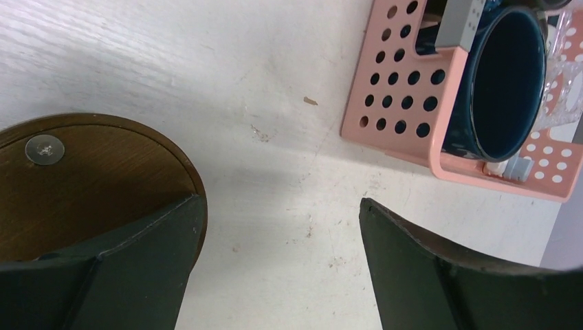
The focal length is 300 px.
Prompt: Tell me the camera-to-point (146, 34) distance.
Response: 141 millimetres

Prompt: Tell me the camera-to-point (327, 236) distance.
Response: 243 millimetres

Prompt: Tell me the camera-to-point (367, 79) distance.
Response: 204 millimetres

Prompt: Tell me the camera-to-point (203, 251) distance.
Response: 185 millimetres

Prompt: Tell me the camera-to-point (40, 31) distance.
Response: 120 millimetres

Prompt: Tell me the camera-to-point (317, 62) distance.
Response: 198 millimetres

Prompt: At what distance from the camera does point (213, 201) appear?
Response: 180 millimetres

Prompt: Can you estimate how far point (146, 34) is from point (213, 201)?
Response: 95 millimetres

